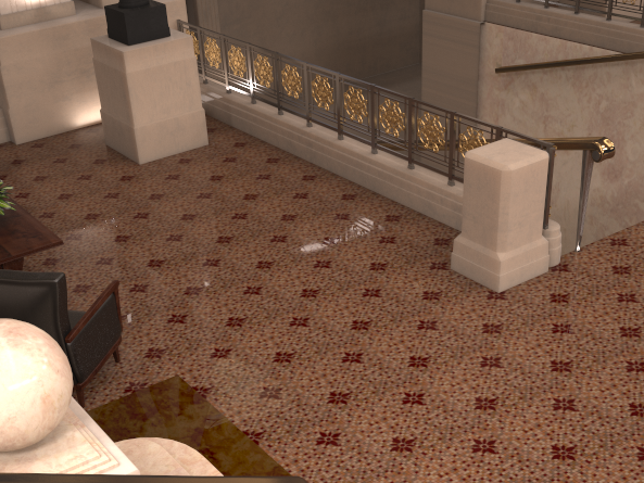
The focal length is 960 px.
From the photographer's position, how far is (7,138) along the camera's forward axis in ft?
30.4

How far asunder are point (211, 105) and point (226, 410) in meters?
4.99

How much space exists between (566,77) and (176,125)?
4953mm

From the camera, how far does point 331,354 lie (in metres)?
5.56

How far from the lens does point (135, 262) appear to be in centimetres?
680

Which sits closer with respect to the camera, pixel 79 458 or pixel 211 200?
pixel 79 458

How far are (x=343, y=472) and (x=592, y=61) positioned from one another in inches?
291

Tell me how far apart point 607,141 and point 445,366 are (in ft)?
6.13

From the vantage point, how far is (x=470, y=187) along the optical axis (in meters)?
6.11

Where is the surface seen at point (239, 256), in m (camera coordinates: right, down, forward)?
(-0.58, 0.11, 6.79)

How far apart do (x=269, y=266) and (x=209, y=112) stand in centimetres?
339

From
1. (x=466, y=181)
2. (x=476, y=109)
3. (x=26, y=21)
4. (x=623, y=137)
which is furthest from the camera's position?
(x=476, y=109)

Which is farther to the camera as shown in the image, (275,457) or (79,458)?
(275,457)

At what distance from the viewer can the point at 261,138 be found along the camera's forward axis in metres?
8.93

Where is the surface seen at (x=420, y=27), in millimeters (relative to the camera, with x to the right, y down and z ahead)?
(2068, -4444, 21335)

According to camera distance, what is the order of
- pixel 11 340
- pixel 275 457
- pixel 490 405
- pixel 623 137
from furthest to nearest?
pixel 623 137 → pixel 490 405 → pixel 275 457 → pixel 11 340

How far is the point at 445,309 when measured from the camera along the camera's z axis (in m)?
5.97

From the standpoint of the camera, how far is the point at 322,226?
7175mm

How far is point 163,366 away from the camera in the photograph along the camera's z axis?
5.53 metres

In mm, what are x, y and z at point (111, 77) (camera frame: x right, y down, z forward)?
(-1819, -1394, 8501)

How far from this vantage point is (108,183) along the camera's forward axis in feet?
26.8

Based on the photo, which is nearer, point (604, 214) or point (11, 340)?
point (11, 340)

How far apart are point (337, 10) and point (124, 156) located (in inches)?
473
